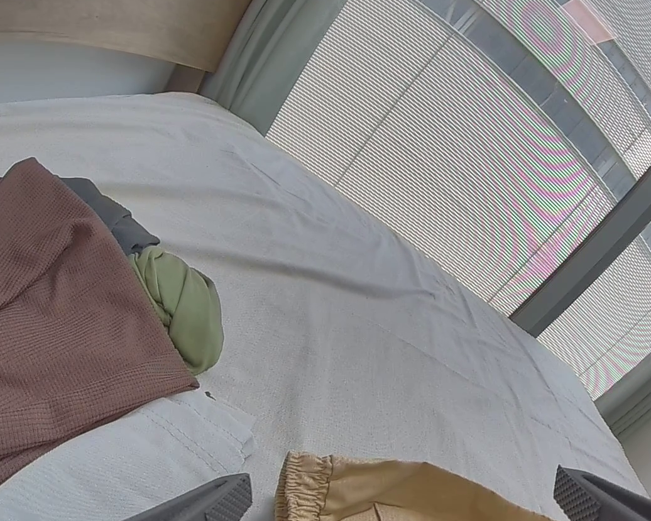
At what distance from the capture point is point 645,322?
110.9 cm

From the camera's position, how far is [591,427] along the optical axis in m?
0.739

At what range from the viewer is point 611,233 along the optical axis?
105.7 cm

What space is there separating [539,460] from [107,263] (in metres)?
0.679

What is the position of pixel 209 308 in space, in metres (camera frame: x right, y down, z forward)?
(-0.106, 0.041, 0.293)

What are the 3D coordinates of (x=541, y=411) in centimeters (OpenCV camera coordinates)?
(50.8, 35.5, 60.9)

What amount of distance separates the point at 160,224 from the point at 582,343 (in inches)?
66.87

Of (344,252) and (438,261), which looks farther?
(438,261)

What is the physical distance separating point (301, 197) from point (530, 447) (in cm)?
73.9

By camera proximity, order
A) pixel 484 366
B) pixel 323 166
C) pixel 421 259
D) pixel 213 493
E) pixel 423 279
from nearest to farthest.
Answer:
pixel 213 493 → pixel 484 366 → pixel 423 279 → pixel 421 259 → pixel 323 166

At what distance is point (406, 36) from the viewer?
1.019 metres

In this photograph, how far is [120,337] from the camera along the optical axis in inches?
8.59

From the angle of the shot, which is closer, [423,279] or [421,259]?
[423,279]

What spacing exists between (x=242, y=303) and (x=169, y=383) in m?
0.168

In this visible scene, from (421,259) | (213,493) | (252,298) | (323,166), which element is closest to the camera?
(213,493)

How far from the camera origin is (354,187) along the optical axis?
1237mm

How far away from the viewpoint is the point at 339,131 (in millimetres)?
1169

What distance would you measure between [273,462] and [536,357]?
110.1 centimetres

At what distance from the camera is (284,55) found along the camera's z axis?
979mm

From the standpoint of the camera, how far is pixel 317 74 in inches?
43.52

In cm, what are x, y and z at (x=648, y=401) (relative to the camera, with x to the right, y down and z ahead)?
(174.2, 72.4, 110.7)

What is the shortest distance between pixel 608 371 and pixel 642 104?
4.365ft
